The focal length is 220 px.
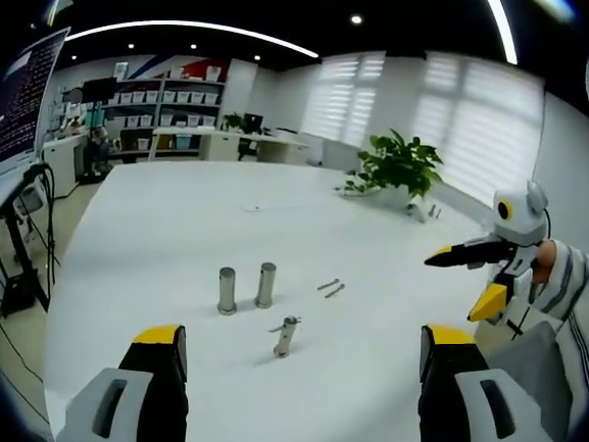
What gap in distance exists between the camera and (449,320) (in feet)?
1.019

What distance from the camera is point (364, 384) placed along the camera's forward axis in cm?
19.1

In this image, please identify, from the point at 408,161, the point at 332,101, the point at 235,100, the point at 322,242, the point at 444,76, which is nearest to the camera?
the point at 322,242

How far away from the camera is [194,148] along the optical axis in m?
4.307

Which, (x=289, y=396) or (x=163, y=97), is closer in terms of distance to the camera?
(x=289, y=396)

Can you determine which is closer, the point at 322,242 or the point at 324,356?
the point at 324,356

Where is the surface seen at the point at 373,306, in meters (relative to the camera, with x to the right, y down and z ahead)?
(0.130, 0.141, 0.322)

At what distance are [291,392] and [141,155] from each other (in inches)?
206.31

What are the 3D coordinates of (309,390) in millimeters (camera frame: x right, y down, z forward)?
(15, 180, 179)

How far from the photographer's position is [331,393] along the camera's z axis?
178 mm

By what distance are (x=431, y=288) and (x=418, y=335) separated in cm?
17.2

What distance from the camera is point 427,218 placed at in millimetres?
944

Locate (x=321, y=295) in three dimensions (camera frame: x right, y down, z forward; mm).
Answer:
(42, 118, 328)

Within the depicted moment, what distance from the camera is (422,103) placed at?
2133mm

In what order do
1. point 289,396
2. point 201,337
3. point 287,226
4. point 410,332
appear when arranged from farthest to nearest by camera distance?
point 287,226
point 410,332
point 201,337
point 289,396

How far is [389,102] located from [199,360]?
3.307 metres

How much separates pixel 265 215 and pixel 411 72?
3.090 metres

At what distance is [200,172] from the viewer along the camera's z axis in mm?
807

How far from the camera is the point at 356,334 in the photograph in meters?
0.264

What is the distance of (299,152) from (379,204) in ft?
8.404

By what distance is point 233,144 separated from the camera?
2.704 meters

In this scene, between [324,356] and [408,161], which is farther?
[408,161]

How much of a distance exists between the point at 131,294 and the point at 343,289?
33.9 centimetres
